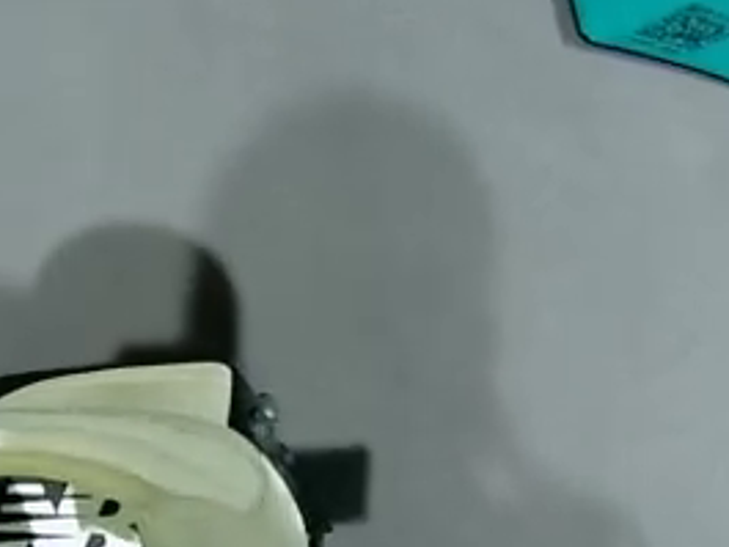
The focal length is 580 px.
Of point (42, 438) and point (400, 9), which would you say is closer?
point (42, 438)

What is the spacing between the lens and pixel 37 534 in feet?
0.450

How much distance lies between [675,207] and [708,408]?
99mm

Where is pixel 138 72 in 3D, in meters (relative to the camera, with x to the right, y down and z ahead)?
(-0.078, -0.076, 0.192)

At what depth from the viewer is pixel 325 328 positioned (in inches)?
8.00

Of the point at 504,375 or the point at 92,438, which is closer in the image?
the point at 92,438

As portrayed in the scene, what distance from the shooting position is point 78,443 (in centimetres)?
10.9

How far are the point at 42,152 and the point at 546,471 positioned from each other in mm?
229

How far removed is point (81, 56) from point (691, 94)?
282mm

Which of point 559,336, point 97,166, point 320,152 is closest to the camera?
point 97,166

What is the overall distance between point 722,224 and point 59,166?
300 mm

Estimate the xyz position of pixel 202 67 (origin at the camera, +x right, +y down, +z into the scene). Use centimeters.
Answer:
(-5.6, -7.7, 19.8)

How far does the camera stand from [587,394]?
23.1cm

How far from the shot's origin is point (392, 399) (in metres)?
0.208

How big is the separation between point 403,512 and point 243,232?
118mm

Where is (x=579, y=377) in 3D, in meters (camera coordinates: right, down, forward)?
(0.090, 0.040, 0.230)

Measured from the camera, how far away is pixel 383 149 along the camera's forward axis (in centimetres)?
21.4

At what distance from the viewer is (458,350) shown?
0.708ft

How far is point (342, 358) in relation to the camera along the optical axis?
0.204 metres

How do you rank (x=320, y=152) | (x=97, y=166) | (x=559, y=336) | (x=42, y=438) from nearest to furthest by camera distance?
(x=42, y=438) → (x=97, y=166) → (x=320, y=152) → (x=559, y=336)

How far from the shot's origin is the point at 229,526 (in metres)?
0.108

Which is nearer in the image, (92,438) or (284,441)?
(92,438)

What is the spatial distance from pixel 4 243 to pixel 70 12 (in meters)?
0.092
